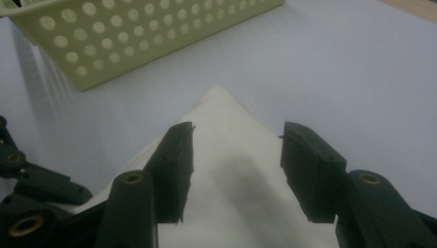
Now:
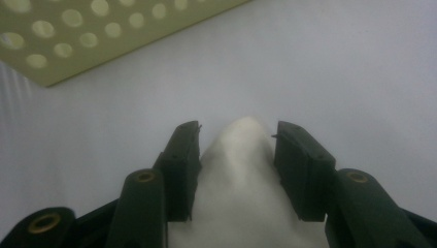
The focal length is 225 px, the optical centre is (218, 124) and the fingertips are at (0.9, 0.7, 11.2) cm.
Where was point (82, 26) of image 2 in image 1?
[112, 48]
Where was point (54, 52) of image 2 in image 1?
[93, 65]
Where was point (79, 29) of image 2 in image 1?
[110, 50]
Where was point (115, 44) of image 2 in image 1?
[130, 61]
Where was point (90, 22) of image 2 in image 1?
[116, 45]
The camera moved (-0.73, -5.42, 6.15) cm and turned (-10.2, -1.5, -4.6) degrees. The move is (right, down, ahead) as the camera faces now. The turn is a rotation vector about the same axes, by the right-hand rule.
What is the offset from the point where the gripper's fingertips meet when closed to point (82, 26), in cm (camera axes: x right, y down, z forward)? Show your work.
In image 1: (112, 48)
Lens distortion: small
With the camera's turn undone = (112, 48) rotated by (10.2, 1.5, 4.6) degrees = (119, -8)
Parallax in x = 119 - 82 = 37 px
Pixels from centre = 119 - 218 = -99 px
Depth = (focal length * move right - pixels from centre * move ahead) / parallax = (225 * (-0.73) - (-99) * 6.15) / 37 = (-164.25 - (-608.85)) / 37 = 444.6 / 37 = 12.0 cm
Right of the camera = (x - centre x) * depth / focal length = (82 - 218) * 12.0 / 225 = -7.3 cm
Down from the camera = (y - centre y) * depth / focal length = (26 - 124) * 12.0 / 225 = -5.2 cm
From the fingertips = (right, down, depth) - fingertips = (-7.3, -5.2, 12.0) - (0.9, 0.7, 11.2) = (-8.2, -5.9, 0.8) cm
Between the fingers? no
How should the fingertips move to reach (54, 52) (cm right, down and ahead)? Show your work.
In image 1: (93, 65)
Lens distortion: small
With the camera's turn undone = (93, 65) rotated by (10.2, 1.5, 4.6) degrees = (99, 10)
Parallax in x = 99 - 54 = 45 px
Pixels from centre = 99 - 218 = -119 px
Depth = (focal length * move right - pixels from centre * move ahead) / parallax = (225 * (-0.73) - (-119) * 6.15) / 45 = (-164.25 - (-731.85)) / 45 = 567.6 / 45 = 12.6 cm
Right of the camera = (x - centre x) * depth / focal length = (54 - 218) * 12.6 / 225 = -9.2 cm
Down from the camera = (y - centre y) * depth / focal length = (52 - 124) * 12.6 / 225 = -4.0 cm
From the fingertips = (right, down, depth) - fingertips = (-9.2, -4.0, 12.6) - (0.9, 0.7, 11.2) = (-10.1, -4.7, 1.4) cm
Between the fingers? no
